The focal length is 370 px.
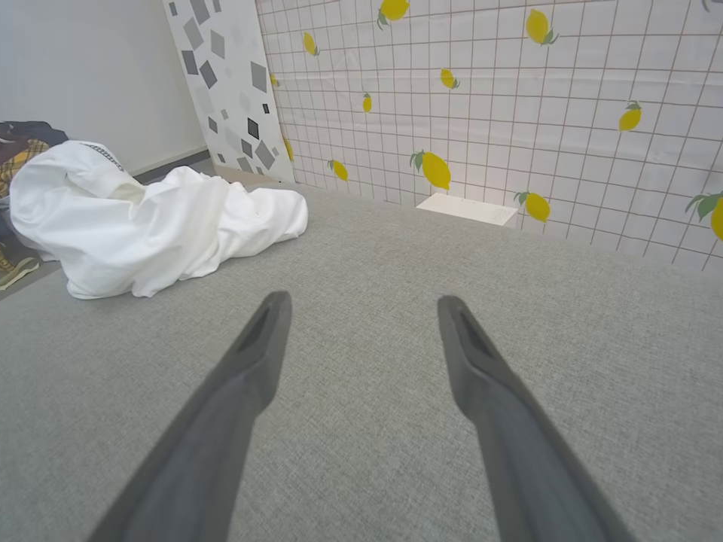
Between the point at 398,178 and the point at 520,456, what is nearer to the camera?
the point at 520,456

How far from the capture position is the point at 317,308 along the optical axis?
275mm

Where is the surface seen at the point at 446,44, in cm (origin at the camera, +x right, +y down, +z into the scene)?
(17.1, -45.5, 74.3)

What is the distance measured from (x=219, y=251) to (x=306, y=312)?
118 millimetres

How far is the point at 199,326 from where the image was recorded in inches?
10.88

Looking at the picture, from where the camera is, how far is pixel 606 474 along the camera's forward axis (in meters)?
0.162

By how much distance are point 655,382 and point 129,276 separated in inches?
14.57

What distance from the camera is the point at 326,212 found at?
0.422 meters

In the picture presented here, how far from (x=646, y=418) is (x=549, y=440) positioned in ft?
0.535

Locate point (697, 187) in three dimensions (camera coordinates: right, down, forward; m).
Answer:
(0.549, -0.137, 0.603)

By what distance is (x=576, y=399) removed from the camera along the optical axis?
0.194m

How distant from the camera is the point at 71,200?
0.280 meters

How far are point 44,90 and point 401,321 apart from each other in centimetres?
184.2

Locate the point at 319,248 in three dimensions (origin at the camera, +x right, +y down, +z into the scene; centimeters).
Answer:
(-3.9, -2.2, 35.3)

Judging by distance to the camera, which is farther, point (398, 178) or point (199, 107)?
point (199, 107)

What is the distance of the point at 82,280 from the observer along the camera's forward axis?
11.55 inches

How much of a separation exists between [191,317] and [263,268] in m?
0.075

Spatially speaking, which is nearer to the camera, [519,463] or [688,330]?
[519,463]

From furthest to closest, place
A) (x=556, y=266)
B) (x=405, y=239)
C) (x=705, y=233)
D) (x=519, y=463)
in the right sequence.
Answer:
(x=705, y=233)
(x=405, y=239)
(x=556, y=266)
(x=519, y=463)

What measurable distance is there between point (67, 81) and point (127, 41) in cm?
29.9

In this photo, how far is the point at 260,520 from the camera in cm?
16.2

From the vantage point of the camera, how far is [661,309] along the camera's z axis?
24.6cm

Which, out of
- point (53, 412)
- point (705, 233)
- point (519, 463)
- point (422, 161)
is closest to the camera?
point (519, 463)
